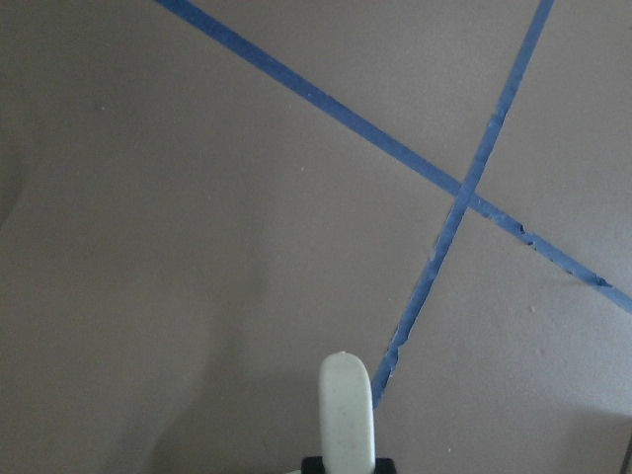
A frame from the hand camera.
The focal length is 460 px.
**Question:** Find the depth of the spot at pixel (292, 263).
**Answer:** approx. 249 millimeters

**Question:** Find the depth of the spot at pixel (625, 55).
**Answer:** approx. 334 millimeters

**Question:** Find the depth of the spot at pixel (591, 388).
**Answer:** approx. 318 millimeters

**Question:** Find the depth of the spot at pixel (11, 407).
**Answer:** approx. 205 millimeters

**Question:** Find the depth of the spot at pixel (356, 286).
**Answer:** approx. 261 millimeters

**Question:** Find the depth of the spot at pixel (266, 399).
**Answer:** approx. 243 millimeters

